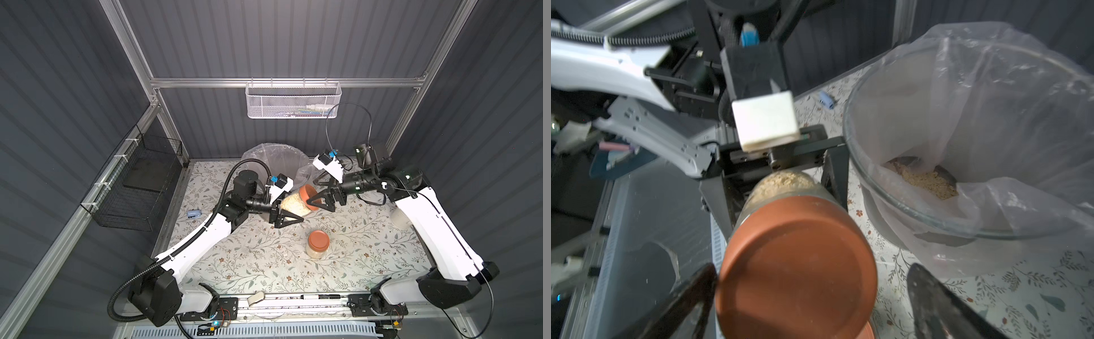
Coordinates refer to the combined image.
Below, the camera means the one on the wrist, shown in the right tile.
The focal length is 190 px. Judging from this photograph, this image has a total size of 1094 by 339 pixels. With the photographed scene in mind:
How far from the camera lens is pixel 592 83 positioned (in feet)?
0.779

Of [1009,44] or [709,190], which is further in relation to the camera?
[1009,44]

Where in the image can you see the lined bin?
(848,132)

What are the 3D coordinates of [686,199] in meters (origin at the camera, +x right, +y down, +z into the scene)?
(-0.420, 0.103, 0.625)

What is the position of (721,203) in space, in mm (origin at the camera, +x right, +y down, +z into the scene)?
(-72, 27, 149)

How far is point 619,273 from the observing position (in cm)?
55.7

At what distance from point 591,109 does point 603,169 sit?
62.9cm

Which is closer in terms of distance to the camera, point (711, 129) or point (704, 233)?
point (704, 233)

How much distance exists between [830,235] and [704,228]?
0.589 meters

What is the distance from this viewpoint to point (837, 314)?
0.320ft

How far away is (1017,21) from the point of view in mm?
410

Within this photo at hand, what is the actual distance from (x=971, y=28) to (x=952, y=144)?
0.593ft

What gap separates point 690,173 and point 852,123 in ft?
1.328

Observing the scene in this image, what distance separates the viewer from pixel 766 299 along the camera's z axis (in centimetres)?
8.8

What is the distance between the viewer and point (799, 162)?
0.175 meters

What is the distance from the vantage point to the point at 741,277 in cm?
8.4

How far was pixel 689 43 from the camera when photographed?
21.5cm

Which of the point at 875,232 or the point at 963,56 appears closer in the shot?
the point at 963,56
